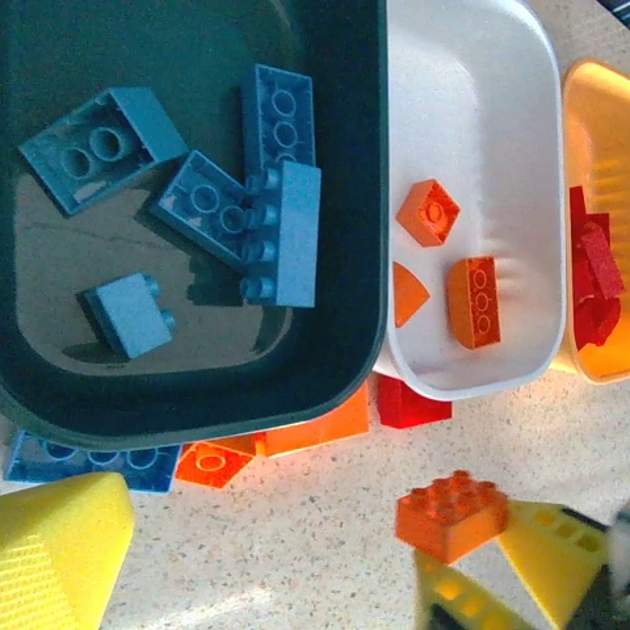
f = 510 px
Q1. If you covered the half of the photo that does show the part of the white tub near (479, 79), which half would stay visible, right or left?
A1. left

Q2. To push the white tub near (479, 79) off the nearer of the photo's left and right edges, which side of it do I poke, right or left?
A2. left

